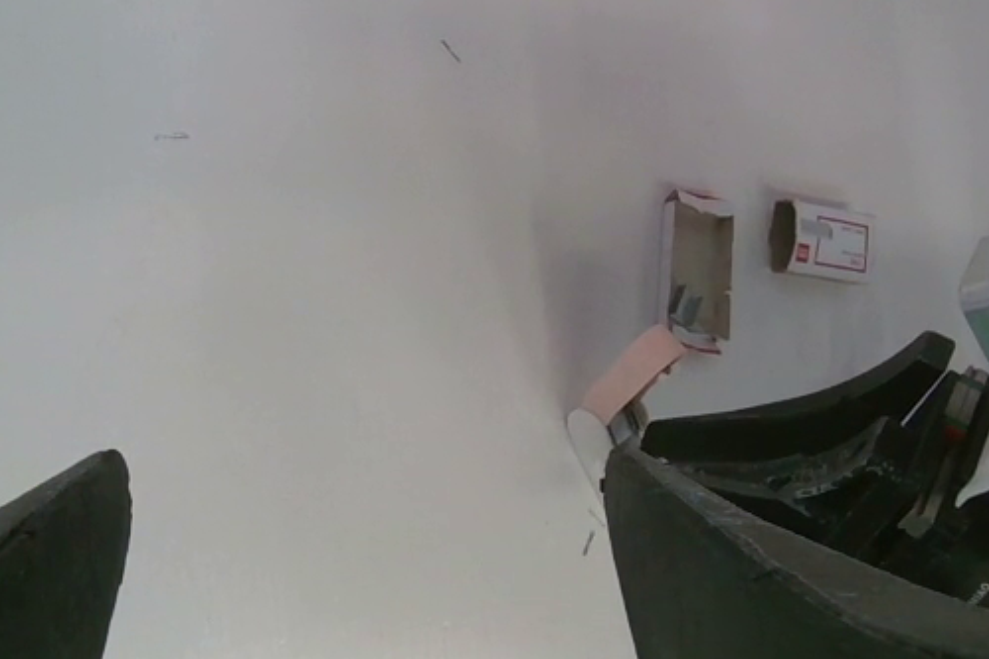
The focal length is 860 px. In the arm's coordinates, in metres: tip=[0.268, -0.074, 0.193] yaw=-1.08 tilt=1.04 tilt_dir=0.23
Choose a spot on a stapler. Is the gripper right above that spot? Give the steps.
Stapler: at (629, 373)
Going straight down, the gripper lands at: (167, 460)
Offset right in the image ≈ 0.174 m
Offset up in the image ≈ 0.034 m
Image right, in the arm's axes = (cos(yaw), sin(yaw)) = (cos(-1.08), sin(-1.08)) = (0.471, -0.882)
Image up, in the arm's axes = (-sin(yaw), cos(yaw)) = (0.882, 0.471)
Move = offset right × image right + offset up × image up = 0.174 × (0.471, -0.882) + 0.034 × (0.882, 0.471) = (0.112, -0.137) m
Goal = tip + move = (0.268, -0.074) + (0.112, -0.137) = (0.380, -0.211) m
Length of the move = √(0.112² + (-0.137)²) = 0.177 m
Lined up (within 0.02 m)? 0.177 ≥ 0.02, so no
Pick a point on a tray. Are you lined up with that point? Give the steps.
Tray: at (699, 266)
Going straight down, the gripper lands at: (167, 460)
Offset right in the image ≈ 0.264 m
Offset up in the image ≈ 0.097 m
Image right, in the arm's axes = (cos(yaw), sin(yaw)) = (cos(-1.08), sin(-1.08)) = (0.471, -0.882)
Image up, in the arm's axes = (-sin(yaw), cos(yaw)) = (0.882, 0.471)
Move = offset right × image right + offset up × image up = 0.264 × (0.471, -0.882) + 0.097 × (0.882, 0.471) = (0.210, -0.187) m
Goal = tip + move = (0.268, -0.074) + (0.210, -0.187) = (0.478, -0.261) m
Length of the move = √(0.210² + (-0.187)²) = 0.281 m
Lined up (within 0.02 m)? 0.281 ≥ 0.02, so no
